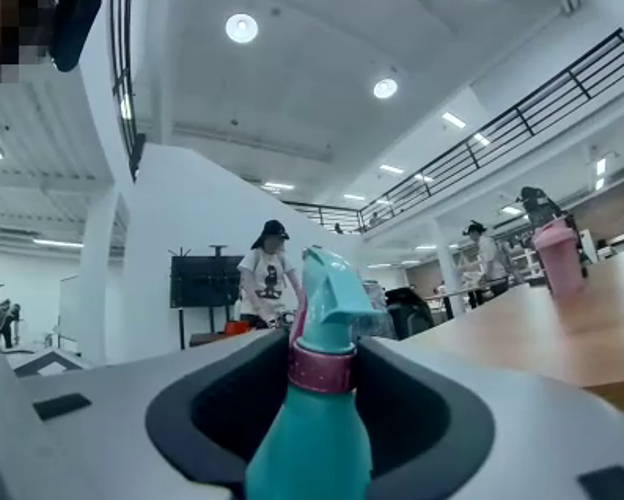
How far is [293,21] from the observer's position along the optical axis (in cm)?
270.9

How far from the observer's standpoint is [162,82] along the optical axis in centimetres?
305.3

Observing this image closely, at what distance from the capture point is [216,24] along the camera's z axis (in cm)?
257.0

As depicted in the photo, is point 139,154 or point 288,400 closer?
point 288,400

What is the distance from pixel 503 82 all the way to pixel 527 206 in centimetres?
459.5

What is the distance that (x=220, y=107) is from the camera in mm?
4021

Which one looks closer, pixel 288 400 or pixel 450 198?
pixel 288 400

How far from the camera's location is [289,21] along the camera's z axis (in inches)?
106.53

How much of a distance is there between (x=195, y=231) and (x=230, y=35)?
3.119 metres

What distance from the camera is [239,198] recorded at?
11.750 ft

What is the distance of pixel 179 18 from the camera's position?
233.8 cm

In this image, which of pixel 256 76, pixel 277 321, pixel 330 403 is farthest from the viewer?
pixel 256 76

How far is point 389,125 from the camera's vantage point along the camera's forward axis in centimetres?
480.1

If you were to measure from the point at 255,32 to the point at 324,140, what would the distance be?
111.06 inches

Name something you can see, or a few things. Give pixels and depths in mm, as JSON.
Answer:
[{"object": "pink collar", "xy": [323, 370], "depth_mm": 94}]

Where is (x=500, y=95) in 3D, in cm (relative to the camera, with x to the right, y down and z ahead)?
(337.7, -266.8, 293.5)

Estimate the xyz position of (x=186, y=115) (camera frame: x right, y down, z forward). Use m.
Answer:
(-2.601, -2.642, 4.037)

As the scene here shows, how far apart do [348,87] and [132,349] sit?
537.5cm
